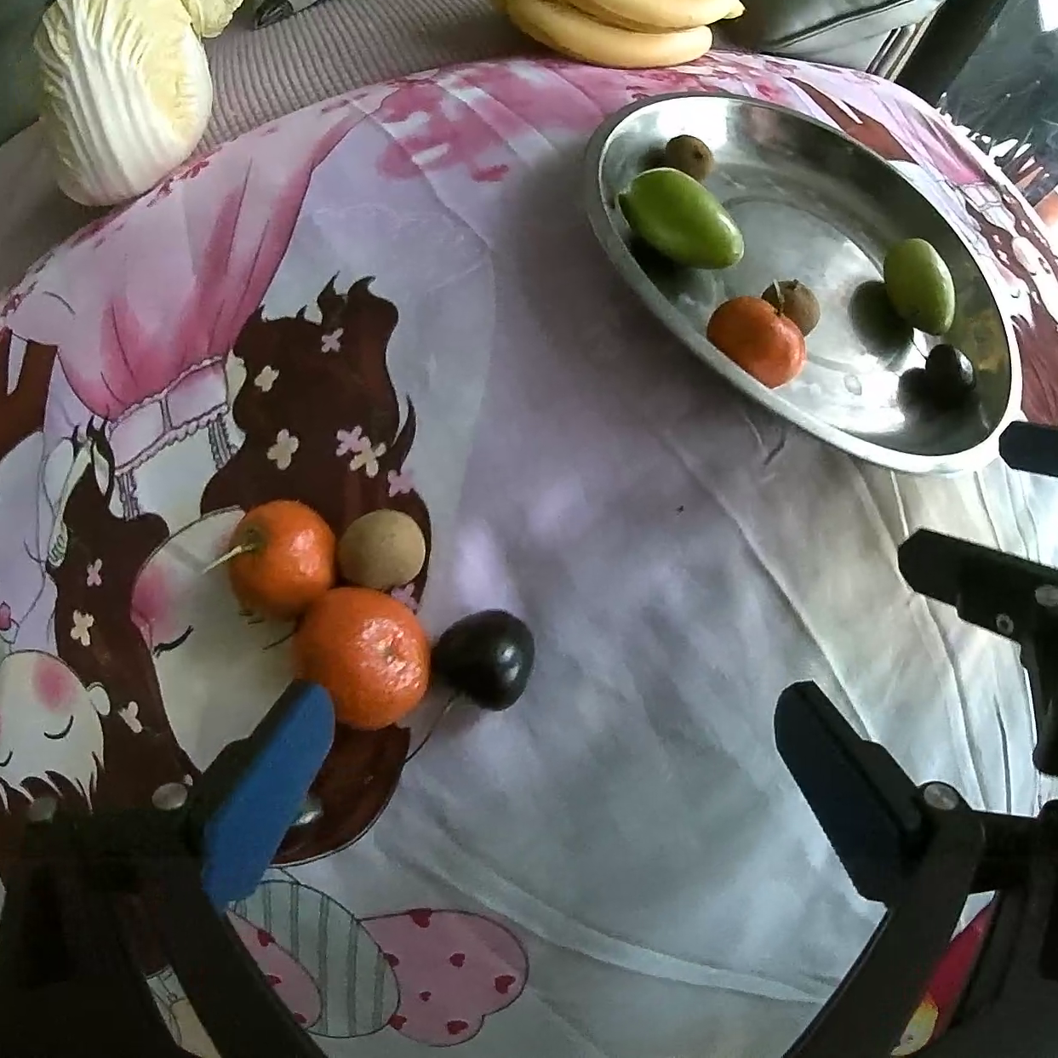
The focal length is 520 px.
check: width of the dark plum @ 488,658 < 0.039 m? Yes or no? Yes.
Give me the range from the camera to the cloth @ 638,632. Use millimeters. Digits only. 167
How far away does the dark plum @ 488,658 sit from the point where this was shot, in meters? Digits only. 0.147
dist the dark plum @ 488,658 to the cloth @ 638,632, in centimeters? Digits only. 5.1
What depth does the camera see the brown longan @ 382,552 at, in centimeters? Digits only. 15.2
